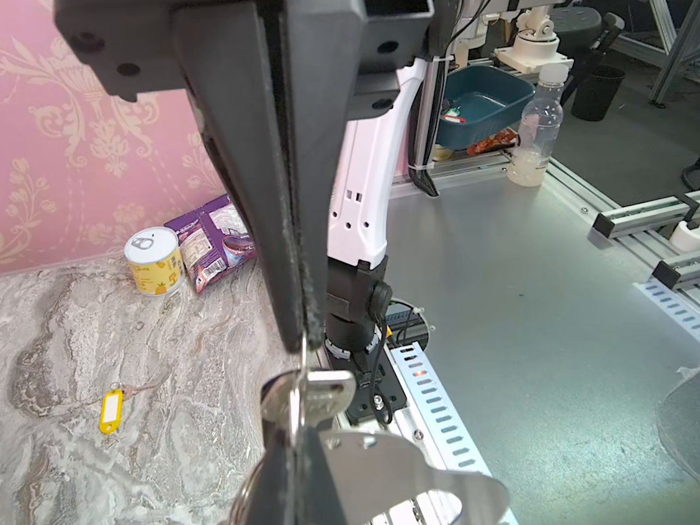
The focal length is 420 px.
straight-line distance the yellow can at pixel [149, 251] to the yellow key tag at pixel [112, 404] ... 19.2 centimetres
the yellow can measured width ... 7.0 centimetres
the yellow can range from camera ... 59.7 centimetres
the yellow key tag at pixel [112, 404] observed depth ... 48.3 centimetres
